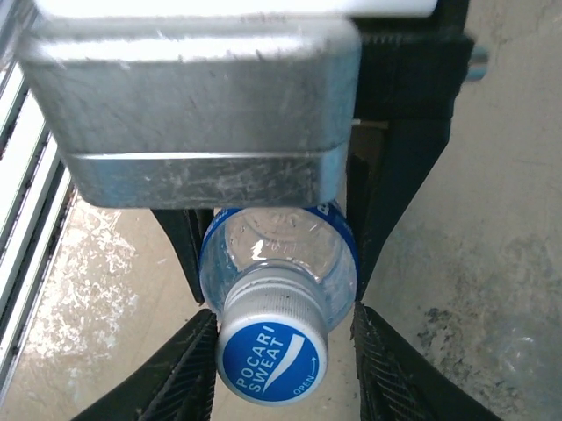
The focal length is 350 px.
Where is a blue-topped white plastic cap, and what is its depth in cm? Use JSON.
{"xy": [272, 351], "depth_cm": 8.6}
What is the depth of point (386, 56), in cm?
9.4
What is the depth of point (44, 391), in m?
0.29
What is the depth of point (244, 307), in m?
0.09
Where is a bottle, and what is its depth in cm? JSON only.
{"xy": [279, 265], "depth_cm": 11.2}
